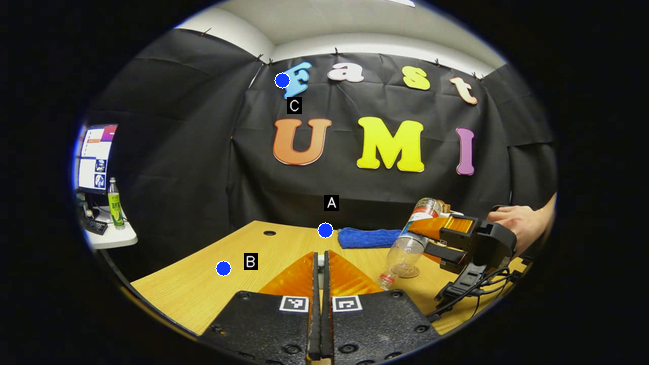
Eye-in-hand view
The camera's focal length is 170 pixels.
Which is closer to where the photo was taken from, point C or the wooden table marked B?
Should be the wooden table marked B.
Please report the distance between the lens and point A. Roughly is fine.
67 cm or so.
